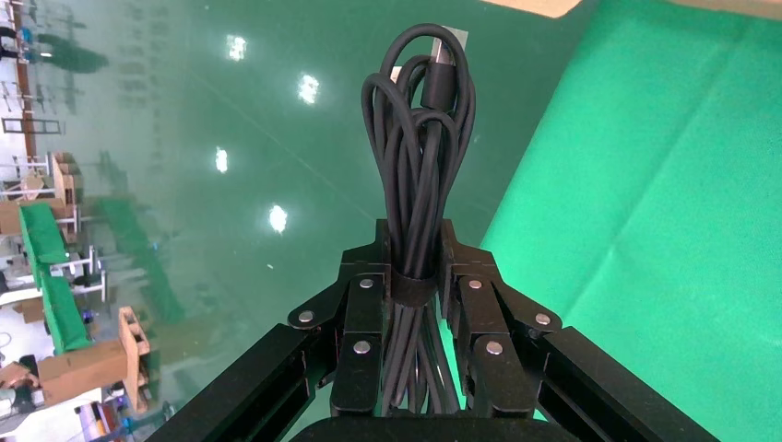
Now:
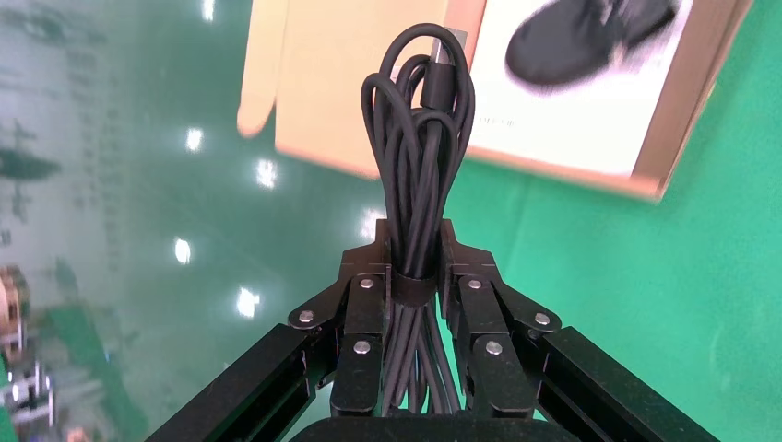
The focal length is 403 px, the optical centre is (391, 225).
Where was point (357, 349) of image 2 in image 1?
on the gripper
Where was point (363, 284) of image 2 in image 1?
on the gripper
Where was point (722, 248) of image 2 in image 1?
out of view
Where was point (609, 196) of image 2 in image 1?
out of view
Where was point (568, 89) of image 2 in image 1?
out of view
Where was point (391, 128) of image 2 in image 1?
on the gripper
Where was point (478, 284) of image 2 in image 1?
on the gripper
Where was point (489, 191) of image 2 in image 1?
[670, 48]
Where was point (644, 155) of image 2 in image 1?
out of view
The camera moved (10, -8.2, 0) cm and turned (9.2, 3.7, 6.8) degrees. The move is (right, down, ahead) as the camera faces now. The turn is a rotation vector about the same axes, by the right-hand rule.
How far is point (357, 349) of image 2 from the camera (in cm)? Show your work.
Same point in image 1: it moves with the camera, so can't triangulate
Estimated depth ~ 9.5 cm
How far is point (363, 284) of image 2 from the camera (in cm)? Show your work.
Same point in image 1: it moves with the camera, so can't triangulate
Estimated depth ~ 12.2 cm
